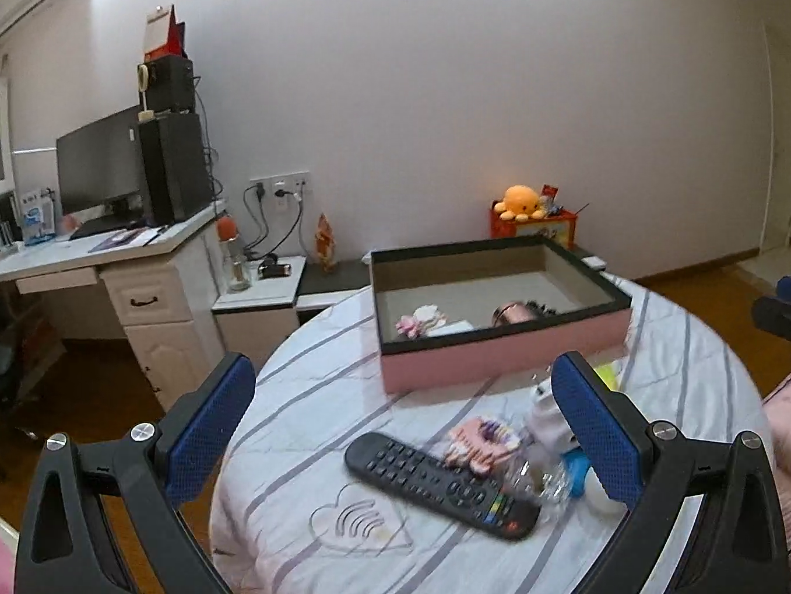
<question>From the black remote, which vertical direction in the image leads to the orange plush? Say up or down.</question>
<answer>Up.</answer>
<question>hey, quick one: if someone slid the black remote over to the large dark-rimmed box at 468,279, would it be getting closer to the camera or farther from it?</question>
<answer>Farther.</answer>
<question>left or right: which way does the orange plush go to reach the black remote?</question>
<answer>Left.</answer>
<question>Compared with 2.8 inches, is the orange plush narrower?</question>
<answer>No.</answer>
